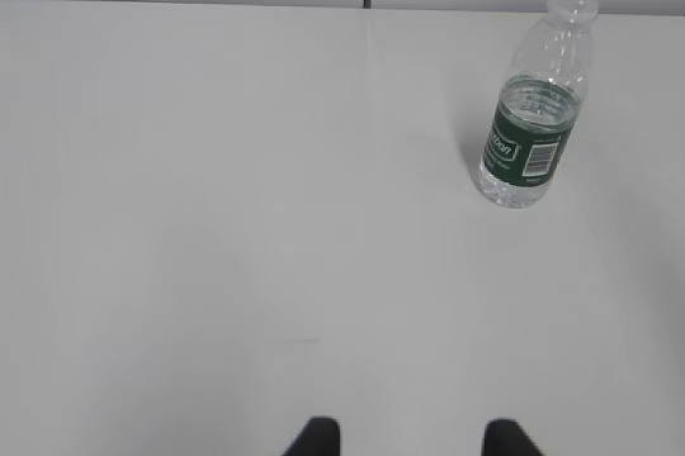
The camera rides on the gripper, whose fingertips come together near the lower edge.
Lateral offset direction of the bottle seen at 542,94 relative to the TCP: left or right? right
Approach-axis distance from fingertips to the bottle seen at 542,94, please. Measure in mm. roughly 340 millimetres
